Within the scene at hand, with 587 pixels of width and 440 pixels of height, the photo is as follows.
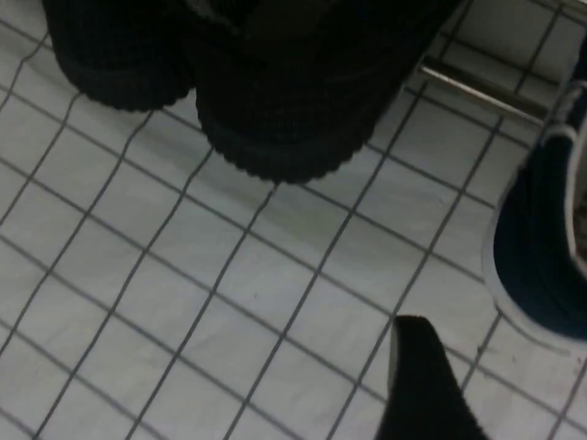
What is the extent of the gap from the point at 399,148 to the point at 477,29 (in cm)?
8.8

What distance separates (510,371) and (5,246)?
0.316 meters

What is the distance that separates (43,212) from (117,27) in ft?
0.540

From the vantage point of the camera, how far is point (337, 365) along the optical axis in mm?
309

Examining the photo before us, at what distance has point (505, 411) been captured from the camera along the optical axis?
0.956ft

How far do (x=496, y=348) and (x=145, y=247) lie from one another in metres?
0.212

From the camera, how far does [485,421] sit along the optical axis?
0.291 m

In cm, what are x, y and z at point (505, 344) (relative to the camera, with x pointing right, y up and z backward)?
(11.4, -6.7, -29.9)

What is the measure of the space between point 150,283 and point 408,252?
0.155 meters

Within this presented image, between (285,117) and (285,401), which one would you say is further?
(285,401)

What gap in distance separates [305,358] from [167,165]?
5.85 inches

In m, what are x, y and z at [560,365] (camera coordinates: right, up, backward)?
(0.140, -0.076, -0.292)

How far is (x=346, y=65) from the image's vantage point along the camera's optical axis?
212 mm

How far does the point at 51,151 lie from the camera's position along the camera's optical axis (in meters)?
0.372

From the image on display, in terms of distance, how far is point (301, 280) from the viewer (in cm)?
32.3

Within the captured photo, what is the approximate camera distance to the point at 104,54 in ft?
0.823

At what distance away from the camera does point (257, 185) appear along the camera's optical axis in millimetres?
340

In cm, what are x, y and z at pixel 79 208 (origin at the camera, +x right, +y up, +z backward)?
(-13.8, 0.7, -35.8)

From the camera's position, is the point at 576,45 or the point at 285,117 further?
the point at 576,45

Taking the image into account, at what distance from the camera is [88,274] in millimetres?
346
